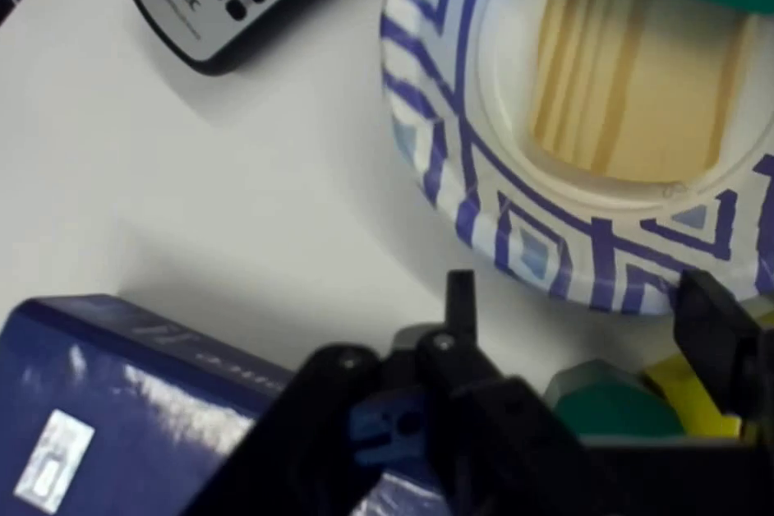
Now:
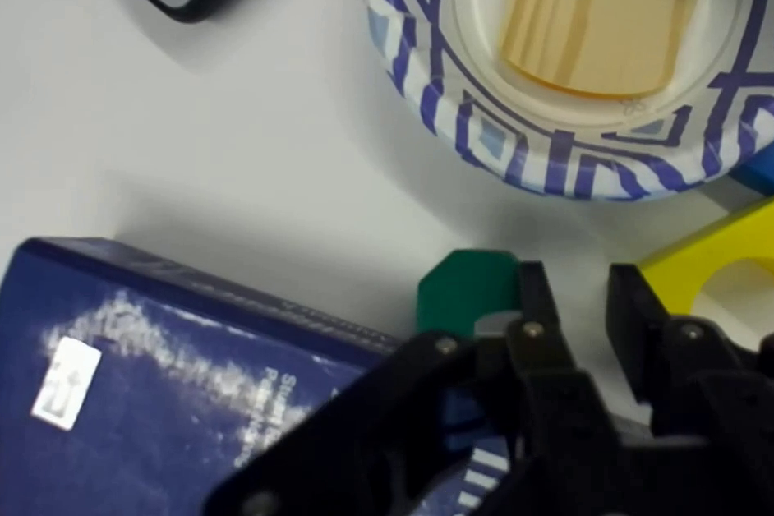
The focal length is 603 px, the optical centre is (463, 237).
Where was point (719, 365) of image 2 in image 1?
on the gripper
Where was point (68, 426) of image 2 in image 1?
[53, 509]
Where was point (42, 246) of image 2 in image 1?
[40, 309]
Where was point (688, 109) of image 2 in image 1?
[733, 197]
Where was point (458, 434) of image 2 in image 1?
on the gripper
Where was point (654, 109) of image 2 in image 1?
[695, 191]
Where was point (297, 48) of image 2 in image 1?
[324, 106]
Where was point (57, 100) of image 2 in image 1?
[72, 146]
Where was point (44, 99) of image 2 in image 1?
[59, 144]
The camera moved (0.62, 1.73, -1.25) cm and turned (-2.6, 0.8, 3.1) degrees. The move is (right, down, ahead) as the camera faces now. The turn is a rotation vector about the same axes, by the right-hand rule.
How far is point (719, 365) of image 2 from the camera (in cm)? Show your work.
Match in image 1: it moves with the camera, so can't triangulate
Estimated depth: about 11.4 cm
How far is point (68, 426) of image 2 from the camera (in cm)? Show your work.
Match in image 1: (53, 509)
Lens distortion: small
Corrected for the turn = (53, 509) rotated by (2.6, -0.8, -3.1) degrees = (63, 501)
Disparity in y = 501 - 426 = 75 px
Pixels from centre = 501 - 237 = 264 px
Depth = (focal length * move down - pixels from centre * move ahead) / disparity = (603 * 1.73 - 264 * (-1.25)) / 75 = (1043.19 - (-330)) / 75 = 1373.19 / 75 = 18.3 cm
